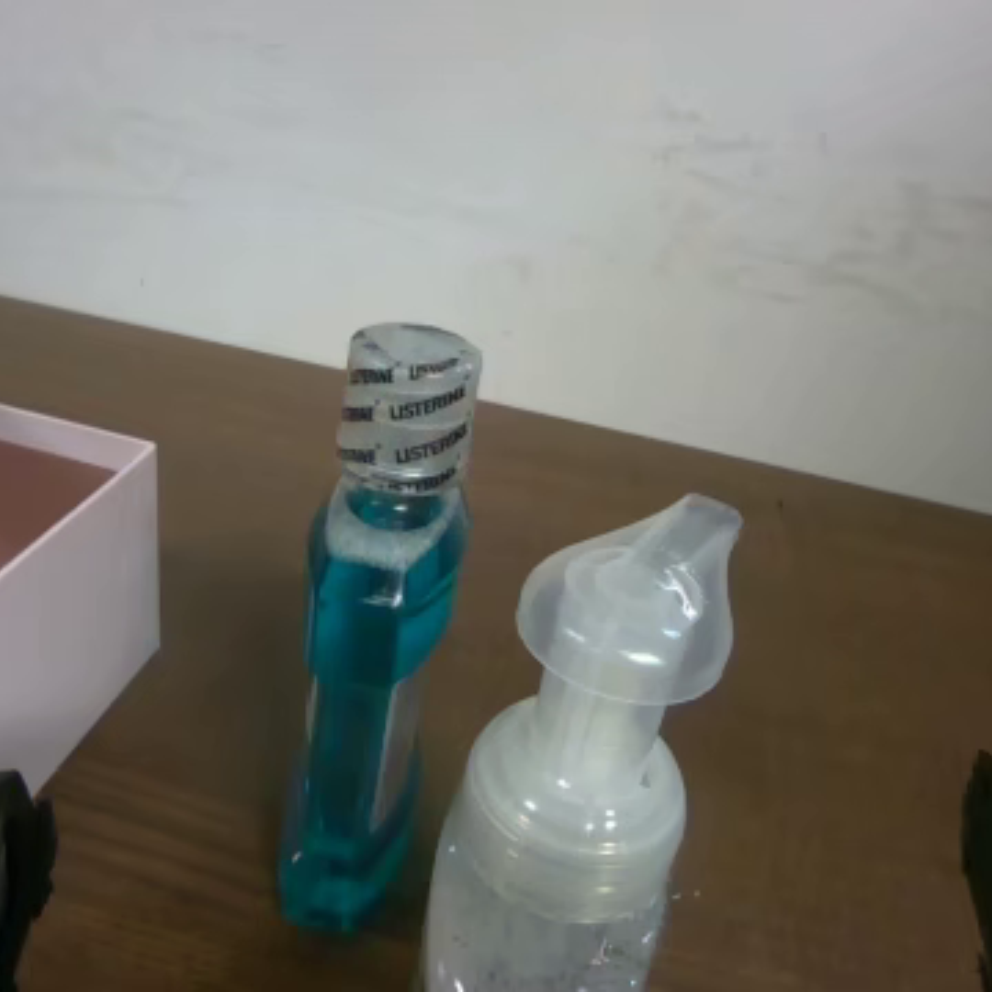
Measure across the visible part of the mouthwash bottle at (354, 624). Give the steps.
True span ≈ 3.2 cm
Edges: (308, 617), (438, 639)
Span in the image = √((438 - 308)² + (639 - 617)²) = 132 px
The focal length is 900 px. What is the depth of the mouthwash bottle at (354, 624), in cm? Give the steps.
Distance = focal length · true span / span in the image = 900 · 3.2 / 132 = 21.8 cm
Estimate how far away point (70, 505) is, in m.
0.334
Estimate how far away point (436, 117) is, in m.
0.546
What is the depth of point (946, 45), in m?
0.480
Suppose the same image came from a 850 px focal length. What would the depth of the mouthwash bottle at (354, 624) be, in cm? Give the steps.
Distance = focal length · true span / span in the image = 850 · 3.2 / 132 = 20.6 cm
